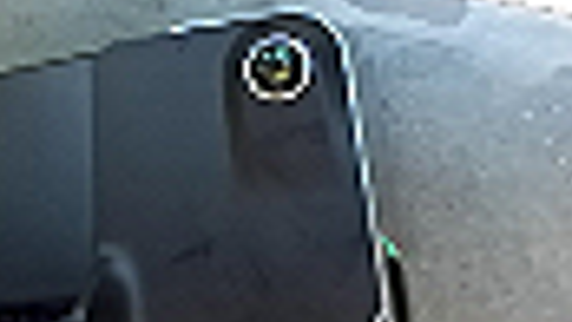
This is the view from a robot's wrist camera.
distance from camera to the surface at 542,82 - 28.5 inches
estimated 3D distance, the surface at 542,82 to the surface at 450,220 - 7.6 inches
depth to the surface at 562,69 - 28.4 inches
est. distance the surface at 3,49 to the surface at 450,121 - 25.7 inches
front-most of the surface at 3,49, the surface at 450,121 - The surface at 450,121
the surface at 522,69 z-depth - 28.7 inches
distance from the surface at 562,69 to the surface at 522,69 - 1.6 inches
